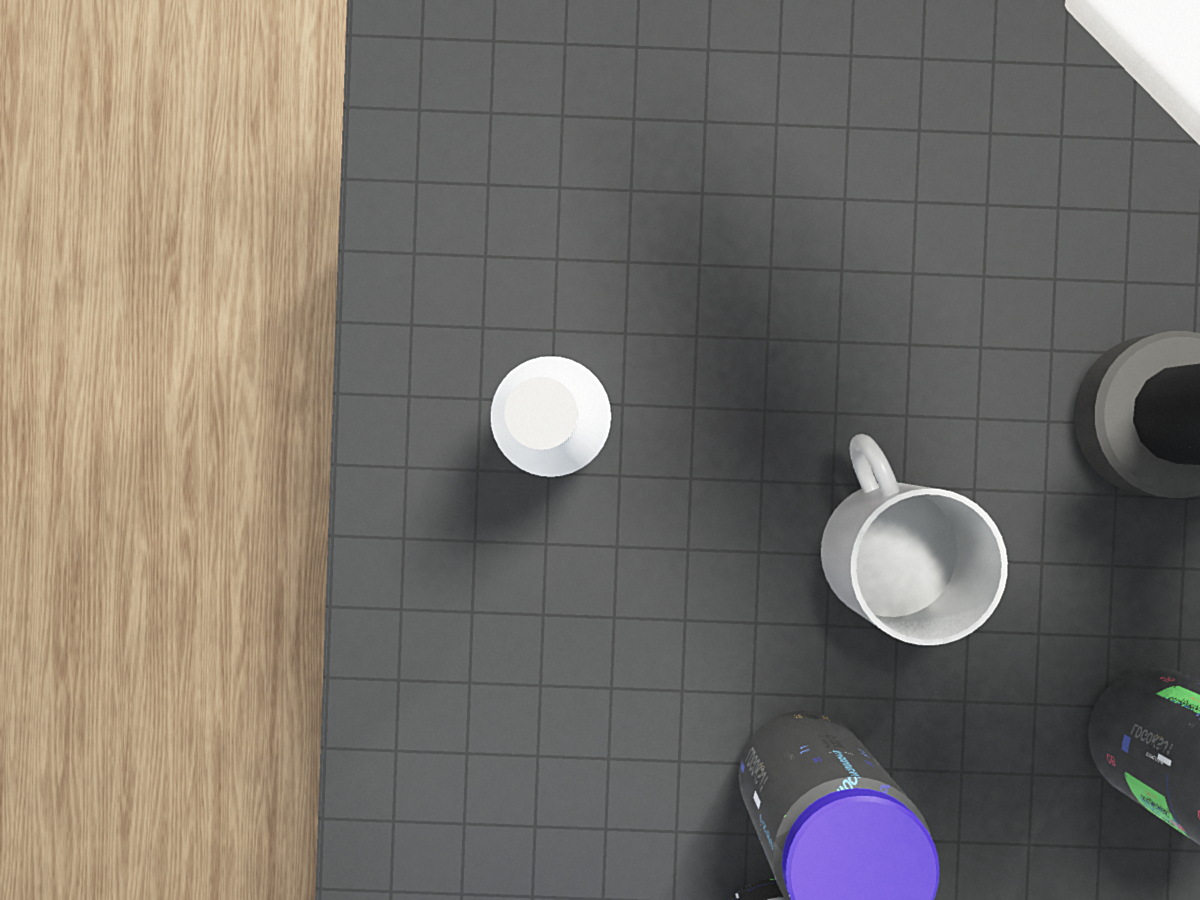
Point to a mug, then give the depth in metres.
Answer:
[912, 555], 0.656 metres

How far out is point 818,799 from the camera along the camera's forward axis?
52.1 centimetres

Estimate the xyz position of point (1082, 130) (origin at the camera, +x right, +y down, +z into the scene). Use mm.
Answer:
(305, -202, 657)

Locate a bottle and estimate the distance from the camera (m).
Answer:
(550,416), 0.427 m

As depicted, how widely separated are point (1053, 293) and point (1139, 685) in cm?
24.8

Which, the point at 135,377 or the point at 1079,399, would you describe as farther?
the point at 135,377

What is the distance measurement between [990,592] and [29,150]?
148.9cm

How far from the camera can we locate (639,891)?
0.663 metres

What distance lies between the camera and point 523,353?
2.156 feet

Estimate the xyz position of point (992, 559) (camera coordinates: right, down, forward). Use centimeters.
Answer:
(22.6, 6.3, 59.7)

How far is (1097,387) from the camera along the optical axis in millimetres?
631

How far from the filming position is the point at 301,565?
1.521m

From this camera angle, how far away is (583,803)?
0.662 meters

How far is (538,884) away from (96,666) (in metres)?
1.109

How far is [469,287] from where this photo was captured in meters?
0.656

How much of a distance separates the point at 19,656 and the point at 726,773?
1.271 metres

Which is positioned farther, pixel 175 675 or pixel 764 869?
pixel 175 675

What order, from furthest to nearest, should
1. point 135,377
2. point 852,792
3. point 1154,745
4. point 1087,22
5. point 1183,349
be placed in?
point 135,377
point 1183,349
point 1154,745
point 852,792
point 1087,22

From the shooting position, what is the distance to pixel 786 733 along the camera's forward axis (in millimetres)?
619
